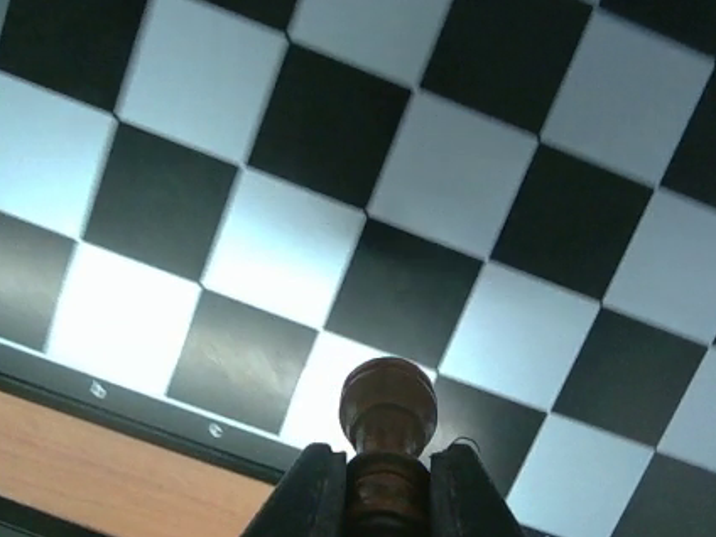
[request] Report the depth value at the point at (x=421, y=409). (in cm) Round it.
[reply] 11cm
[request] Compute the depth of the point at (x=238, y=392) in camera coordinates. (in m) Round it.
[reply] 0.17m
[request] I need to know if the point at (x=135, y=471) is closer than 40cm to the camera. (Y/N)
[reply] Y
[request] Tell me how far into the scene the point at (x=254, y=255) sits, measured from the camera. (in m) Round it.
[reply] 0.16m
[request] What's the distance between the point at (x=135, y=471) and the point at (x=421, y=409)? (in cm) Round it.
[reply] 12cm
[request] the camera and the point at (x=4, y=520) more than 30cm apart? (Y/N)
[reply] N
